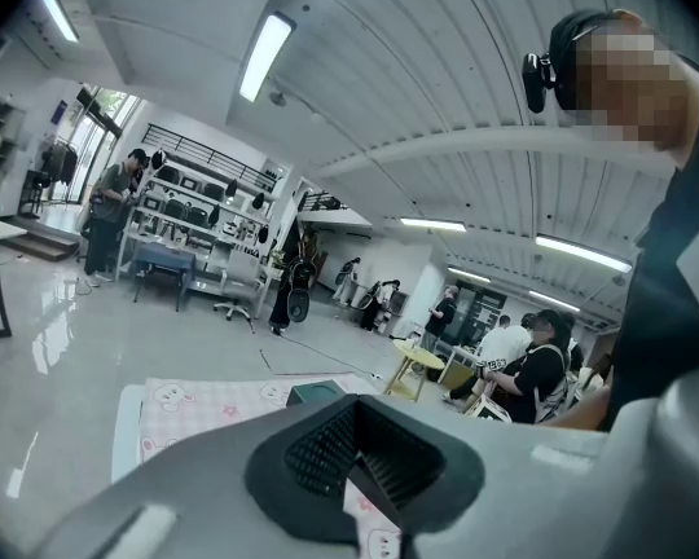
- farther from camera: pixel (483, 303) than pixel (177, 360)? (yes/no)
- Yes.
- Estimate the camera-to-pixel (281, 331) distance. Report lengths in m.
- 2.63 metres.
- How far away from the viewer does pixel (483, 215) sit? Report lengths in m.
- 2.55 metres.
